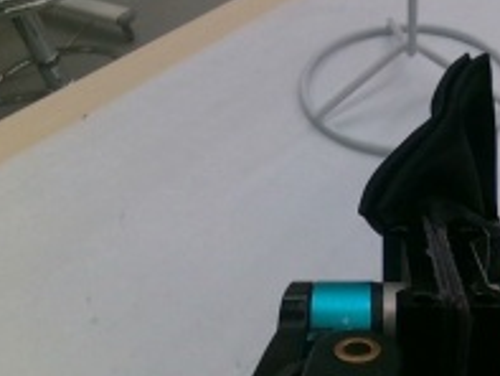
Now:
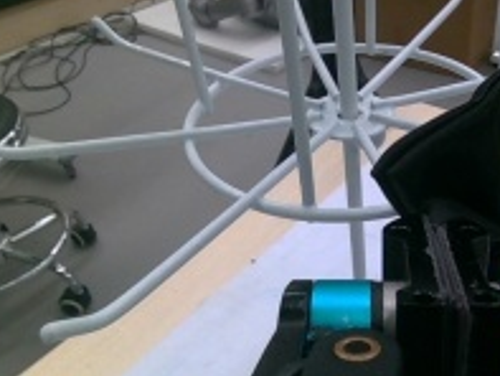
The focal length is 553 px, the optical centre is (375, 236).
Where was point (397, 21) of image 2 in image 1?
out of view
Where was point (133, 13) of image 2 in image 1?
out of view
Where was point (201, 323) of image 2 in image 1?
[261, 27]
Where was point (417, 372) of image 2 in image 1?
on the gripper
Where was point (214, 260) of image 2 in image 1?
out of view
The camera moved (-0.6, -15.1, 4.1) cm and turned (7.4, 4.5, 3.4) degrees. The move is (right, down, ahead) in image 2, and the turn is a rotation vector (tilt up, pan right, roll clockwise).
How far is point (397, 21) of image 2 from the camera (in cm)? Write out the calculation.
Match in image 1: out of view, so can't triangulate
Depth by eye ≈ 199.3 cm
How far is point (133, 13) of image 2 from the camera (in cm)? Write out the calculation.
Match in image 1: out of view, so can't triangulate
Depth by eye ≈ 236.9 cm
